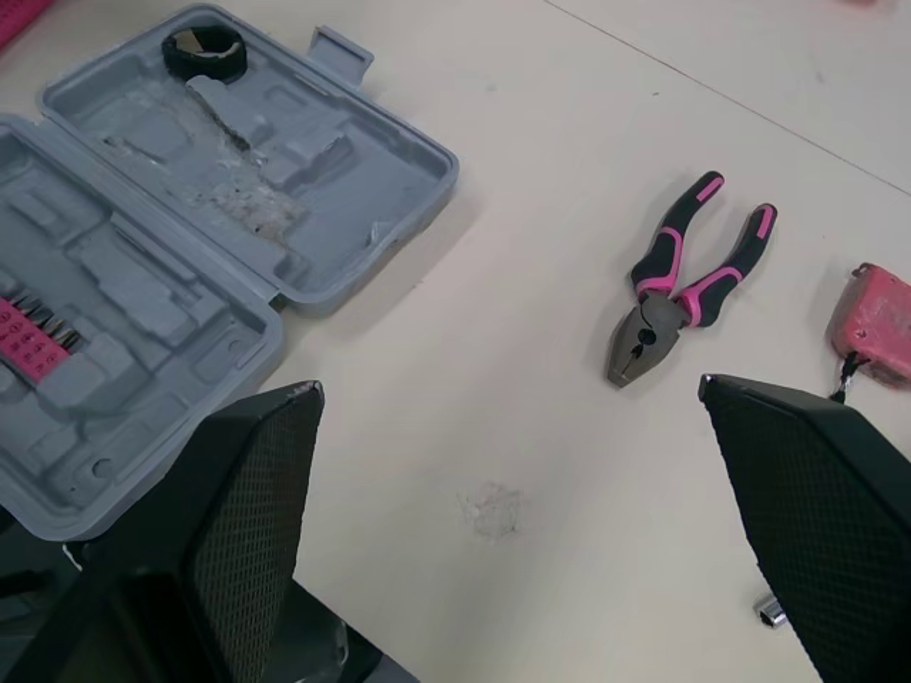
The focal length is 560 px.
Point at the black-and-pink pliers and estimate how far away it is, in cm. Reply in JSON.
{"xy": [646, 335], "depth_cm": 27.7}
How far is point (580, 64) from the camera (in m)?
0.38
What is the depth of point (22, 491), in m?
0.20
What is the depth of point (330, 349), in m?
0.26
